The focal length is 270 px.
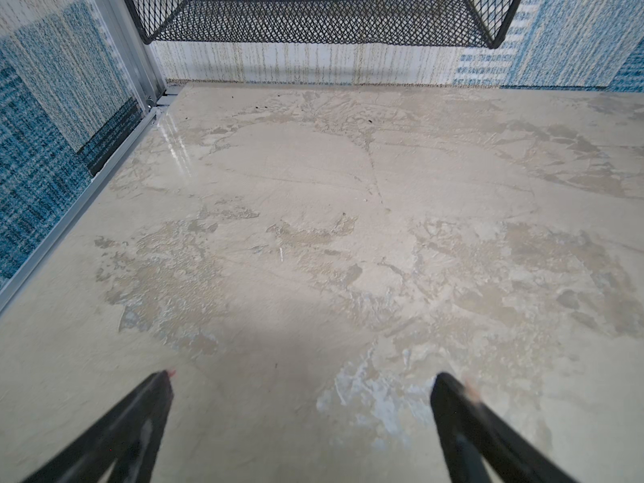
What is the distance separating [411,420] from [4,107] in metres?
0.402

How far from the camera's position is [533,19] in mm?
336

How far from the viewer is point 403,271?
20.2 cm

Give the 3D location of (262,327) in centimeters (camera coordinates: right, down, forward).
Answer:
(-4.0, 5.2, 17.5)

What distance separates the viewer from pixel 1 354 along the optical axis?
0.157 metres

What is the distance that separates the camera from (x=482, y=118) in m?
0.320

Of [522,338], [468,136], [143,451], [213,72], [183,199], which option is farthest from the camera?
[213,72]

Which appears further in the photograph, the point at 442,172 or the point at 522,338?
the point at 442,172

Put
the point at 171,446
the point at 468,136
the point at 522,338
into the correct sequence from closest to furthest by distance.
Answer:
the point at 171,446, the point at 522,338, the point at 468,136

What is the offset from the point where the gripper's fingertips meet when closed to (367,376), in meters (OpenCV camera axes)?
(0.034, 0.024, 0.066)

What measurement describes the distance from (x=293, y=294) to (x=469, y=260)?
132 mm

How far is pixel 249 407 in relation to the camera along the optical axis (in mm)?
149

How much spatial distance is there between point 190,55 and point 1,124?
9.19 inches

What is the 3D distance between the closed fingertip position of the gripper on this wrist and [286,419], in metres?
0.067

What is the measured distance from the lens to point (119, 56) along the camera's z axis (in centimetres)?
34.5

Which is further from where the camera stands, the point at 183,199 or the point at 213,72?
the point at 213,72

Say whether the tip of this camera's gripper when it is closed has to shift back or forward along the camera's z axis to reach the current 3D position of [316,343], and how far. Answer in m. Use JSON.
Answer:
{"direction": "forward", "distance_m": 0.075}

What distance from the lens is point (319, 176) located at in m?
0.260

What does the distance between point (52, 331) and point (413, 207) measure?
27.9 centimetres

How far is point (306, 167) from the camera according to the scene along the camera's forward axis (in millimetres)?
267

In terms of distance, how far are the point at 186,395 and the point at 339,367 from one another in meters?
0.089

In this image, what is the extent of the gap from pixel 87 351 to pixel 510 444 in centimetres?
21.4

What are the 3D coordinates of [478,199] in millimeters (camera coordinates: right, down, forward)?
(134, -35, 246)

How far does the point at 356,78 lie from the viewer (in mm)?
383

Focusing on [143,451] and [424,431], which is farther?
[424,431]

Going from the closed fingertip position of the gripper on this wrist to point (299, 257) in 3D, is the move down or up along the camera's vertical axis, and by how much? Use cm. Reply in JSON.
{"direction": "up", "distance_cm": 3.7}

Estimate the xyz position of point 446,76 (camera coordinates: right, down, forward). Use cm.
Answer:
(16.9, -21.2, 38.1)
